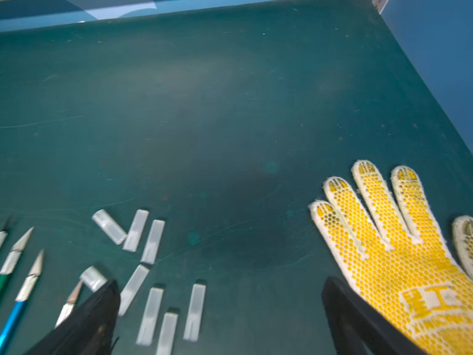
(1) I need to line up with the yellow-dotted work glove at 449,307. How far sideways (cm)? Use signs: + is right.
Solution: 20.7
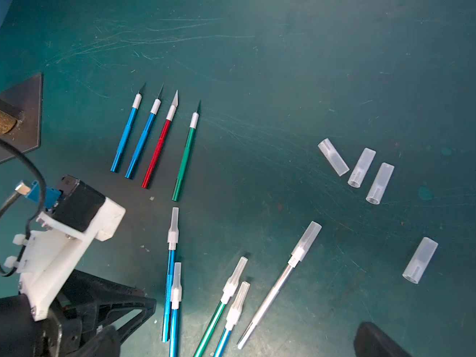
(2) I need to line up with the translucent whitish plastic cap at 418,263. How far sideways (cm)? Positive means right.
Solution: 17.4
